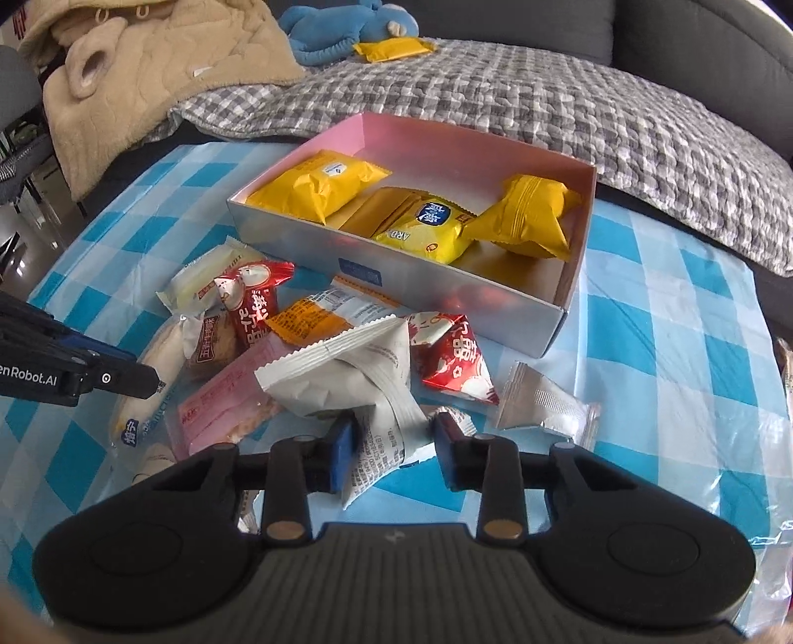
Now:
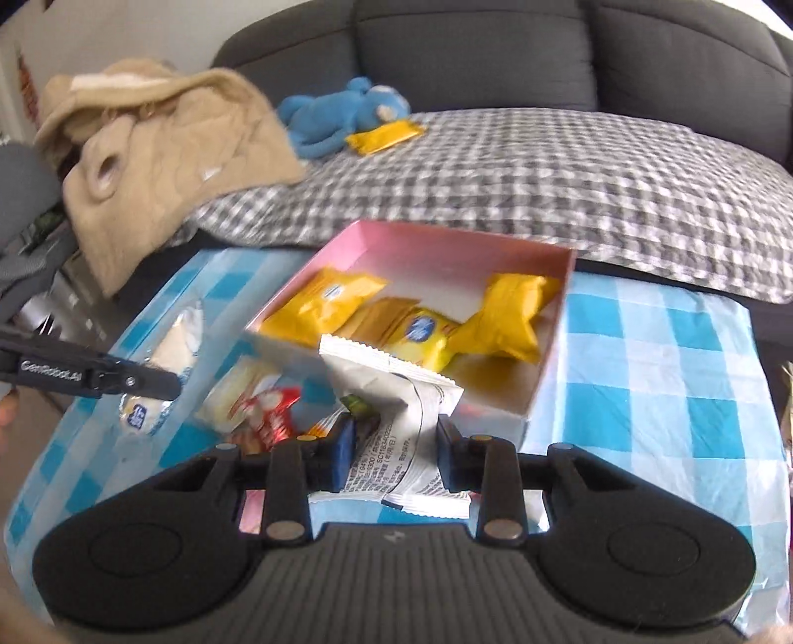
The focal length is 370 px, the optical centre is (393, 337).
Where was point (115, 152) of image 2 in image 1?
[103, 48]
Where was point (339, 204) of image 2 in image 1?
[341, 99]
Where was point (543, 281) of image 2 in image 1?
[565, 189]
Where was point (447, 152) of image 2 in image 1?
[460, 68]
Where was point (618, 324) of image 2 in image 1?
[635, 251]
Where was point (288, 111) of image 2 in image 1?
[290, 21]
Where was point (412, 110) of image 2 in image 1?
[421, 34]
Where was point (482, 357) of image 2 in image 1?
[500, 254]
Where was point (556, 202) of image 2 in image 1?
[576, 125]
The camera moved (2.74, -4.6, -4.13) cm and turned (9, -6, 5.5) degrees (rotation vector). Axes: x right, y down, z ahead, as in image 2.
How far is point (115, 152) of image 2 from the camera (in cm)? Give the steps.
Same point in image 1: (103, 48)
Lens distortion: too large to triangulate
Estimated depth ~ 57.2 cm
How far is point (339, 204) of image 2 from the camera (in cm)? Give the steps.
Same point in image 1: (341, 99)
Lens distortion: too large to triangulate
Estimated depth ~ 48.7 cm
